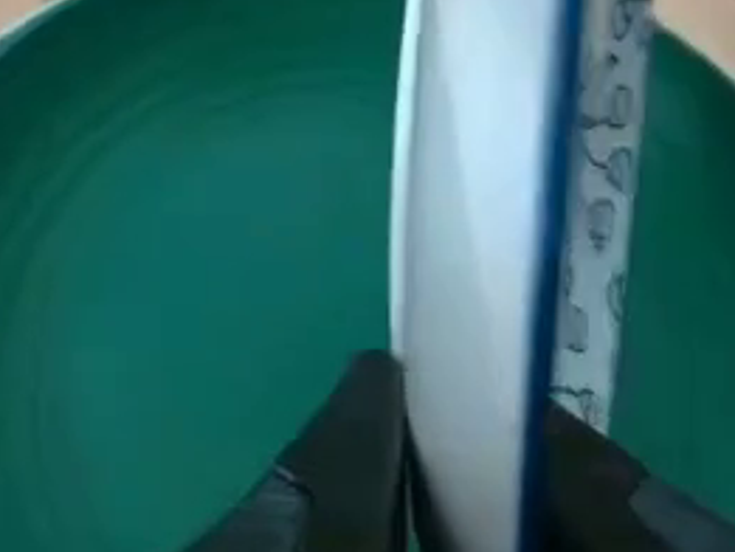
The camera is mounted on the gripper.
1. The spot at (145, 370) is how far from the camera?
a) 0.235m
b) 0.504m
a)
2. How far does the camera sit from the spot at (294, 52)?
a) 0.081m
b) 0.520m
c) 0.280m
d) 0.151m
c)
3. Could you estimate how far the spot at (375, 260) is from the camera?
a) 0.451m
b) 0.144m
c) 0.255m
c)
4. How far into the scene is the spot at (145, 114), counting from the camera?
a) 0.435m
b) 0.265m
b)
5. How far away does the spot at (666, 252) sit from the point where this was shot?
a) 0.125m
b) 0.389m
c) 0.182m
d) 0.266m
d)
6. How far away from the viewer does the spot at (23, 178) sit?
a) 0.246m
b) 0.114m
a)
